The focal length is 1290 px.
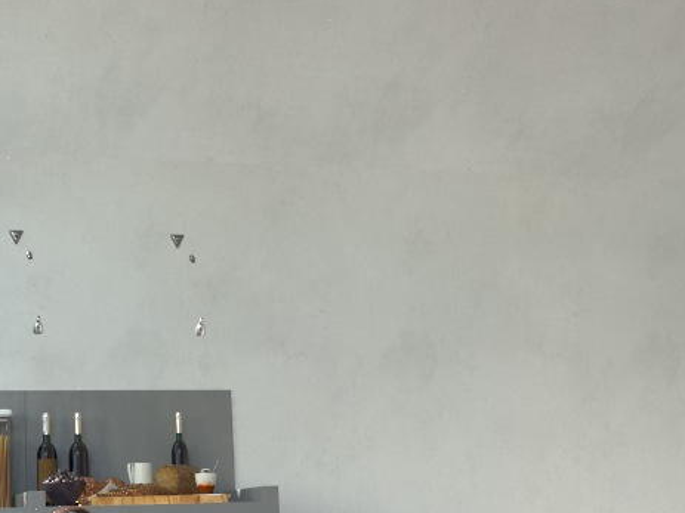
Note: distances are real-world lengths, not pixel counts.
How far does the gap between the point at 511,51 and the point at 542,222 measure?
2.47ft

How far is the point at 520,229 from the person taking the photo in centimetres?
537

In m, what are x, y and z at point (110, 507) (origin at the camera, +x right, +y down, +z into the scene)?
(-0.74, 0.80, 4.02)

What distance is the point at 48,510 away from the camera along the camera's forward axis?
13.0 ft

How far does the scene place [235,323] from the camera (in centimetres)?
489

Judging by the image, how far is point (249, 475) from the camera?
478 centimetres

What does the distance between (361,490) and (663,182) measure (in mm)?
1903

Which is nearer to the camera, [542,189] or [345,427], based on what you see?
[345,427]

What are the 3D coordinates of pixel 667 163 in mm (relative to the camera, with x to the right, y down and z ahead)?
(1354, -383, 5599)

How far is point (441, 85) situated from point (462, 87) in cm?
9

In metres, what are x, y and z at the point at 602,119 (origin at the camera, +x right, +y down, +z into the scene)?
(1.04, -0.55, 5.37)

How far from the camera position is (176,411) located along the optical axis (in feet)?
15.5

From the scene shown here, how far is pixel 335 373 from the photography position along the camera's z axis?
498 cm

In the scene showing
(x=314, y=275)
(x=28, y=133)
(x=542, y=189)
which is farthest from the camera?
(x=542, y=189)

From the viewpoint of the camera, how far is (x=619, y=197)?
5562 millimetres

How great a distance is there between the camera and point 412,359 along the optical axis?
509 centimetres

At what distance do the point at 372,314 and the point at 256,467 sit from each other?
0.77 meters

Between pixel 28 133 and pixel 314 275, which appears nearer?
pixel 28 133

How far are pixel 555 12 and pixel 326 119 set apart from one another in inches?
37.2

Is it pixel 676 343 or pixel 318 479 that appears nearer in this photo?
pixel 318 479

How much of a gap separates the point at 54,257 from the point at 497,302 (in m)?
1.78

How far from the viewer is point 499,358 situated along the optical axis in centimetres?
522

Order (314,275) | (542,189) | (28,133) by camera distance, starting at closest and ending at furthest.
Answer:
(28,133)
(314,275)
(542,189)
